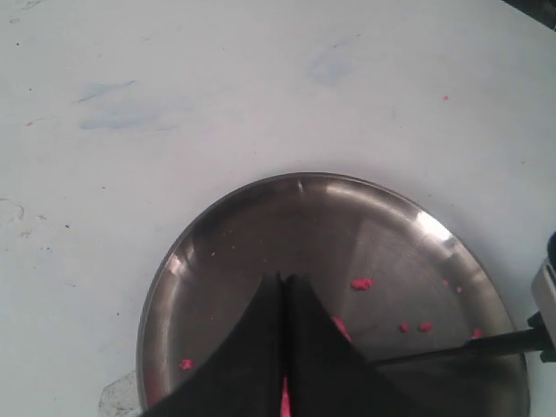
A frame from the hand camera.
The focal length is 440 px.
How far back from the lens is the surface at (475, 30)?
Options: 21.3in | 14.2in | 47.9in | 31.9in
21.3in
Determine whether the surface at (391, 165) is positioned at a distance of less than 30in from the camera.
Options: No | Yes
Yes
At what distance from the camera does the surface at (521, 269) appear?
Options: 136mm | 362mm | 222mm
362mm
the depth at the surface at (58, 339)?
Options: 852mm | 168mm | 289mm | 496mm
289mm
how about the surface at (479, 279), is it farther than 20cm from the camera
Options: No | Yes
Yes
